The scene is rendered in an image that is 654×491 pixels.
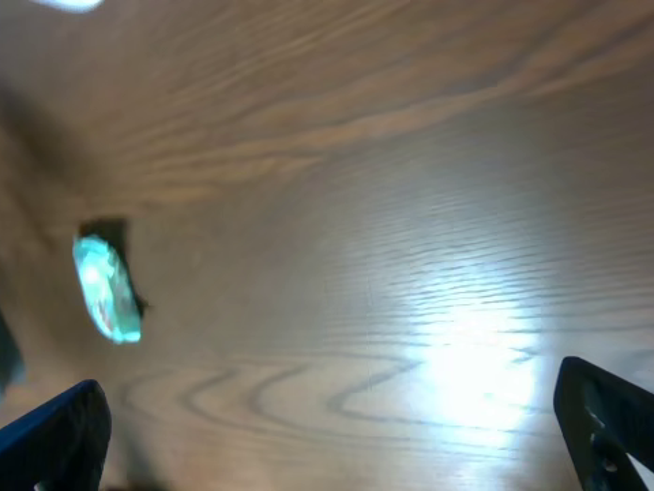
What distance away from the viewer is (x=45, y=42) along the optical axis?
1.356ft

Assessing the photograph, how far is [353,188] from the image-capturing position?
0.339 m

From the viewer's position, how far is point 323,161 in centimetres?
34.2

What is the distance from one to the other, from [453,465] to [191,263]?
0.303m

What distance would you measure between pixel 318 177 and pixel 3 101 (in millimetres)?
375

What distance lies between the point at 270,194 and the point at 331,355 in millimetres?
154

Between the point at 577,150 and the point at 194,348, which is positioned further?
the point at 194,348

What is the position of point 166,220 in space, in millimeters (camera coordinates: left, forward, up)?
(156, 427, 25)

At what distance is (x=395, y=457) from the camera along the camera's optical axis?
41.2 centimetres

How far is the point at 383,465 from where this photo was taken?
1.383 feet

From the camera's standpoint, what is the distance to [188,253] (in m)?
0.430

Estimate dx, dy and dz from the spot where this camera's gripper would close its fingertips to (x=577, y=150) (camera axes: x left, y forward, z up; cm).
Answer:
(-15.5, 17.7, 9.3)

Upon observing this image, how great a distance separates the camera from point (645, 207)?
0.268 m

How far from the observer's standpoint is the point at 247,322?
0.429 meters

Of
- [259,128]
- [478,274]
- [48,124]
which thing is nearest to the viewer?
[478,274]

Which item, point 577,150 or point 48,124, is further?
point 48,124

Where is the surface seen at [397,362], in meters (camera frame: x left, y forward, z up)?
(-0.059, 0.376, -0.098)

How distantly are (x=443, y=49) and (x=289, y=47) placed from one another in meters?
0.111

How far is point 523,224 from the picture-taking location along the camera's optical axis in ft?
0.981

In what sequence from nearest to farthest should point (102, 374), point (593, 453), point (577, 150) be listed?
point (593, 453)
point (577, 150)
point (102, 374)

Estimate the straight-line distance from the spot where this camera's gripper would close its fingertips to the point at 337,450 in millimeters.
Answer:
383

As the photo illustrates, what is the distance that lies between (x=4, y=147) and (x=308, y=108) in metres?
0.385

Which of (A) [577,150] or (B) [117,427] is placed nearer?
(A) [577,150]

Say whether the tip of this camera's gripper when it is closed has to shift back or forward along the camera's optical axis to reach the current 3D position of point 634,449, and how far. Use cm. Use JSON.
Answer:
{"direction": "back", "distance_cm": 2.2}

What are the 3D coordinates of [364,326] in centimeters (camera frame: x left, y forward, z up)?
(-3.2, 37.7, -6.9)

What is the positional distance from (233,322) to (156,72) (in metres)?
0.239

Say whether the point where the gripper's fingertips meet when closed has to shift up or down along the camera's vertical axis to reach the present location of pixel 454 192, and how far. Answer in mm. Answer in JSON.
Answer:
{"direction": "up", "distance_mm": 71}
